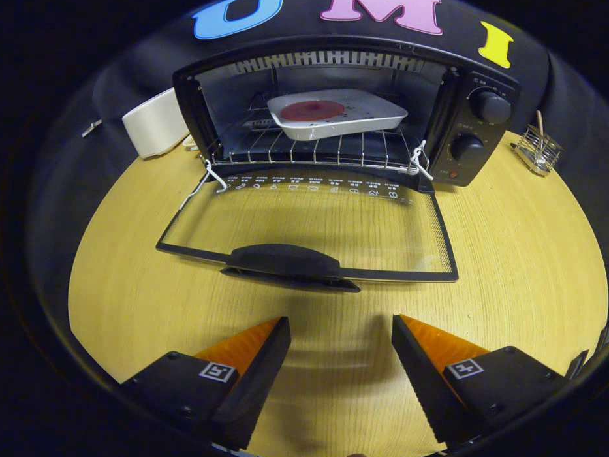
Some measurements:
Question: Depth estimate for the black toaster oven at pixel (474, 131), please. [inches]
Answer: Around 5.3 in.

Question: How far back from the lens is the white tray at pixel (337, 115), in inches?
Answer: Around 7.4 in.

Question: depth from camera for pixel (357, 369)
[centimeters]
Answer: Around 13.4 cm.

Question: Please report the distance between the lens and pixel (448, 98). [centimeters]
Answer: Around 11.7 cm.

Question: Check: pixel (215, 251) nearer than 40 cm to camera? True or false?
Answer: True.

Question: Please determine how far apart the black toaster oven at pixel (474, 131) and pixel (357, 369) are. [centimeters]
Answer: Around 27.0 cm.

